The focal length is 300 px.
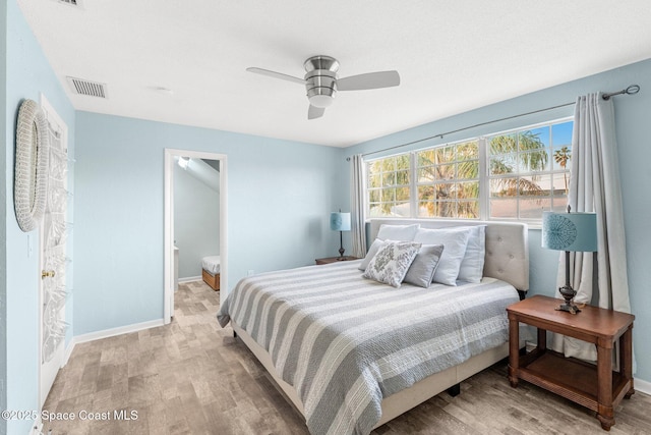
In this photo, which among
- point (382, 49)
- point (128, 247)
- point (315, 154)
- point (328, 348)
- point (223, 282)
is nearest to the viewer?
point (328, 348)

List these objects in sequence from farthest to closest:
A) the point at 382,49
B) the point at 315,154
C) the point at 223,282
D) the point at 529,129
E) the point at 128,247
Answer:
the point at 315,154 → the point at 223,282 → the point at 128,247 → the point at 529,129 → the point at 382,49

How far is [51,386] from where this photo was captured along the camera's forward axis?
2.31 meters

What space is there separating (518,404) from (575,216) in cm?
136

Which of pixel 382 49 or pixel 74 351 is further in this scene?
pixel 74 351

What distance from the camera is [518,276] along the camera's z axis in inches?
107

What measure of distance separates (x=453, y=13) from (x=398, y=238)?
2221 mm

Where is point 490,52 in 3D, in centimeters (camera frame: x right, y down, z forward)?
(113, -113, 207)

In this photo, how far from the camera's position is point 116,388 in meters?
2.30

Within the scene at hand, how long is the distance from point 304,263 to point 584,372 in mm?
3411

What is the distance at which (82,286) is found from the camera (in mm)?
3184

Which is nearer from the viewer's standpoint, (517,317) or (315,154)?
(517,317)

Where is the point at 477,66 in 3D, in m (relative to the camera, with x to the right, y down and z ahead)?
(1.15, -1.13, 2.28)

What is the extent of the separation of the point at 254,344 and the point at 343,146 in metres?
3.48

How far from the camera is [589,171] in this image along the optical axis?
7.71ft

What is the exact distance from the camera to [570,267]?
8.04ft

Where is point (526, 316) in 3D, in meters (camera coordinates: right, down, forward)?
(1.44, 0.71, 2.17)

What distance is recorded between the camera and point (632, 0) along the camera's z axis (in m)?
1.57

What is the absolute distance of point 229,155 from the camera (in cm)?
409

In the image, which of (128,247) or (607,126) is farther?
(128,247)

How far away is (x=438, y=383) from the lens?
6.44ft

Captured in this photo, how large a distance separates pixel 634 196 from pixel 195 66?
3.39m

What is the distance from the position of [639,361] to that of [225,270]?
13.5 ft
